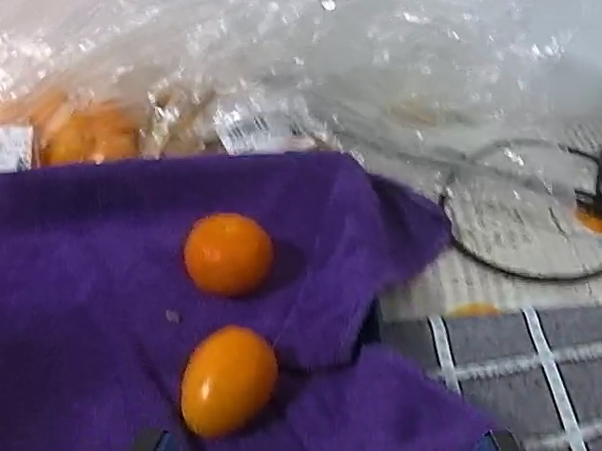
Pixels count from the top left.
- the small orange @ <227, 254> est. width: 41 mm
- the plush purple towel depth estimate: 253 mm
